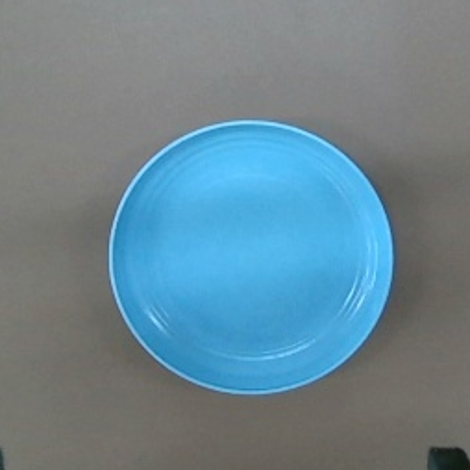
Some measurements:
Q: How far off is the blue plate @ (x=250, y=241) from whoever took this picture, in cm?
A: 51.4 centimeters or so.
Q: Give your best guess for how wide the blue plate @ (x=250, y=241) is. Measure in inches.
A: Probably around 7.7 inches.
